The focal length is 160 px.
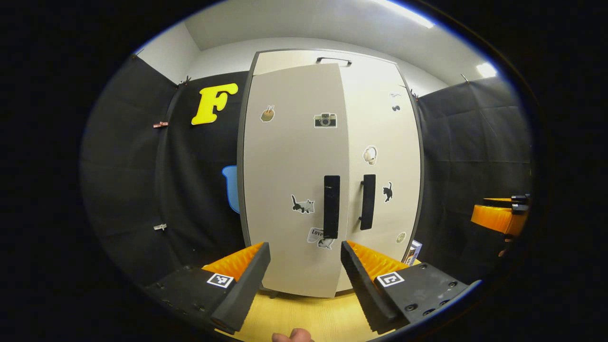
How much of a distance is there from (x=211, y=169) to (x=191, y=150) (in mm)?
198

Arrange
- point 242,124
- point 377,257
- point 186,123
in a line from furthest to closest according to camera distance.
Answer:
1. point 186,123
2. point 242,124
3. point 377,257

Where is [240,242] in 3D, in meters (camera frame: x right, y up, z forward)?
(-0.377, -0.474, 0.749)

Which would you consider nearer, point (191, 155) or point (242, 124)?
point (242, 124)

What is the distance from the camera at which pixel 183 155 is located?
686 mm

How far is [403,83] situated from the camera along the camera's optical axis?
325 millimetres

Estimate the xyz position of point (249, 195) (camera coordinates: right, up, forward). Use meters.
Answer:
(-0.128, -0.062, 0.331)

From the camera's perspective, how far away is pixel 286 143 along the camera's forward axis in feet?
0.97

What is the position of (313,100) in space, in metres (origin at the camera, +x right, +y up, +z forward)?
(0.018, 0.162, 0.270)

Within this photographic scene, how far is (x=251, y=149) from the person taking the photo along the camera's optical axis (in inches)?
12.86

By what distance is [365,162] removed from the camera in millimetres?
287

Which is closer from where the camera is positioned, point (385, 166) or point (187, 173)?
point (385, 166)

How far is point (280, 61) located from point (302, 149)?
0.40m

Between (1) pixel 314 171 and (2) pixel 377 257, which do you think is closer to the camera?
(2) pixel 377 257

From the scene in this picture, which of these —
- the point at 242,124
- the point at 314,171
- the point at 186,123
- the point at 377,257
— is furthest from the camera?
the point at 186,123

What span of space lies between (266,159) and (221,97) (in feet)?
2.57

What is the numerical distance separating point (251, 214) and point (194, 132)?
29.75 inches

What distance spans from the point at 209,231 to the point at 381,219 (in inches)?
35.27

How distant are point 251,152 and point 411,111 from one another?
0.45 m

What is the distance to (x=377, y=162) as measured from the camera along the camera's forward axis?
293 millimetres

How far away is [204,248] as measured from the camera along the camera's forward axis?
0.69 meters

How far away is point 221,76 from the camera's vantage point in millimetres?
731

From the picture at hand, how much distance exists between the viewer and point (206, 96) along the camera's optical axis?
2.344ft
